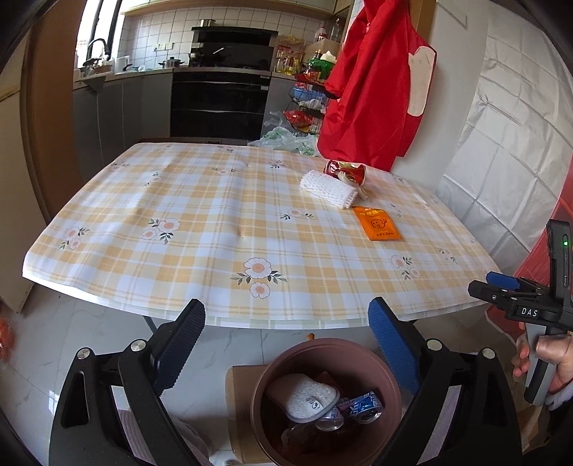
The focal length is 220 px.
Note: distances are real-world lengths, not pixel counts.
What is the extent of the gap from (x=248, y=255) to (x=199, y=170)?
305mm

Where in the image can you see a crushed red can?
(344, 169)

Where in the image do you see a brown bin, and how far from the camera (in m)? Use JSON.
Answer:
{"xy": [322, 343], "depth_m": 0.349}

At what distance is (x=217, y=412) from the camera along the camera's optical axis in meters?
0.478

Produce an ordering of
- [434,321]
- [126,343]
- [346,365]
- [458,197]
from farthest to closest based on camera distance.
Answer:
[434,321]
[458,197]
[126,343]
[346,365]

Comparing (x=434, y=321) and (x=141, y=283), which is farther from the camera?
(x=434, y=321)

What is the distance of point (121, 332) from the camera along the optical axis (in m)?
0.567

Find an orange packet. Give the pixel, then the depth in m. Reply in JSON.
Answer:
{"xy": [376, 224], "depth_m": 0.442}

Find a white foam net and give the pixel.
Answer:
(328, 188)

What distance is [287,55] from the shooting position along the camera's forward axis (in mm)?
1502

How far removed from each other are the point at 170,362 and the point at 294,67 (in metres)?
2.221

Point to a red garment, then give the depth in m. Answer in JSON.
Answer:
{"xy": [372, 90], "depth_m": 0.557}

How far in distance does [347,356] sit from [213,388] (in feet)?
1.468

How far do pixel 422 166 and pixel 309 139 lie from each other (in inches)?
29.01

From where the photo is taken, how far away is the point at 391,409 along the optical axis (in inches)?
10.54

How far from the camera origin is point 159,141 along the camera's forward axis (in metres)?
1.704

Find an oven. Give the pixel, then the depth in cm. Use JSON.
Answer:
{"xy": [218, 104], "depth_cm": 166.4}

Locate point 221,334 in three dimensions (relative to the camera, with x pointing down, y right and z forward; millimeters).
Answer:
(331, -217, 682)

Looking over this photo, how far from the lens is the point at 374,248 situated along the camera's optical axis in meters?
0.398

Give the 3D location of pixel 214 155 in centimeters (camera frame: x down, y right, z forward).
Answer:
(-23.9, -20.4, 58.1)

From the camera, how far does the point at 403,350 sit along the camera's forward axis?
70mm

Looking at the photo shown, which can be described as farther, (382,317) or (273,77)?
(273,77)

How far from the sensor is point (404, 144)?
658 mm
